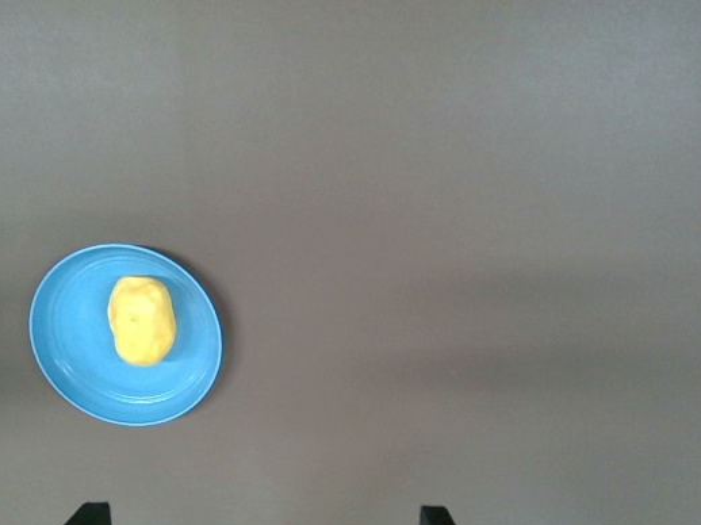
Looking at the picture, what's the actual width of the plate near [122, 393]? Around 7.9 in, I'd say.
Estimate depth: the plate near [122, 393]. Somewhere near 22.6 in.
